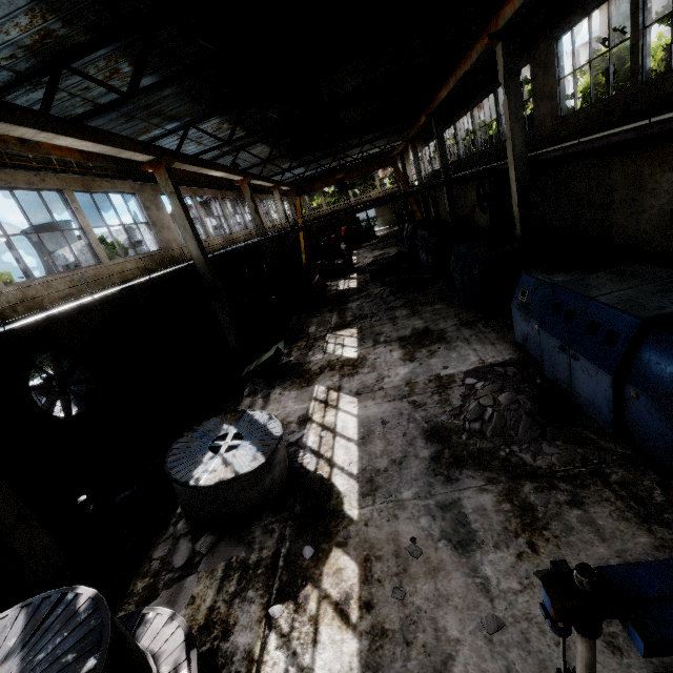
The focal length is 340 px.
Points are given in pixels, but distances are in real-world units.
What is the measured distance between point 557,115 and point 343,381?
1390 cm

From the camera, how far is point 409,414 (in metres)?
7.05

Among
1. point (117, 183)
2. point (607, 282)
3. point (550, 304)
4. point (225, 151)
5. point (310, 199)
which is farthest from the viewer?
point (310, 199)

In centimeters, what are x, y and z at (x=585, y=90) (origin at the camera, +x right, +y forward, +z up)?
(1584, 2144, 1564)

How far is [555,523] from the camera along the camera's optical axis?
420 cm

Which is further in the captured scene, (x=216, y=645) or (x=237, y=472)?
(x=237, y=472)

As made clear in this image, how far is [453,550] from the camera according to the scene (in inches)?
168

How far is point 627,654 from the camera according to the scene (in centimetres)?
300

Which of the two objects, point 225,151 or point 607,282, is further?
point 225,151

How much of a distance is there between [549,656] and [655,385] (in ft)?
10.8

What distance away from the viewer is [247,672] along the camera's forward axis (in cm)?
371

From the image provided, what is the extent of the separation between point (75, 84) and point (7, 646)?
41.4 ft

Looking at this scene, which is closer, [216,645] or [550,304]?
[216,645]

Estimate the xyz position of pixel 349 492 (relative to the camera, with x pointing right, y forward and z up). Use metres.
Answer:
(0.22, 5.62, -2.61)

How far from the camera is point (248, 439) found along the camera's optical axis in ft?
20.4

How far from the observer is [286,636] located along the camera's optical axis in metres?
3.93

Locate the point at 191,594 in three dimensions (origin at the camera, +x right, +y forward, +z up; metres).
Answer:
(-2.05, 4.77, -3.66)

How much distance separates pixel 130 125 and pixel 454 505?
16.6 m

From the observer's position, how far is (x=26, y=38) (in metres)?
7.34

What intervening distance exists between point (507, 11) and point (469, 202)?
1781 cm

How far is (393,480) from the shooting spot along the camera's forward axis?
559cm

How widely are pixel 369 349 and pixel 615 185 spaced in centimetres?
1011

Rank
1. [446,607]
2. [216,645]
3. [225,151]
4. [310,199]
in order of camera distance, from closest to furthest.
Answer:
1. [446,607]
2. [216,645]
3. [225,151]
4. [310,199]
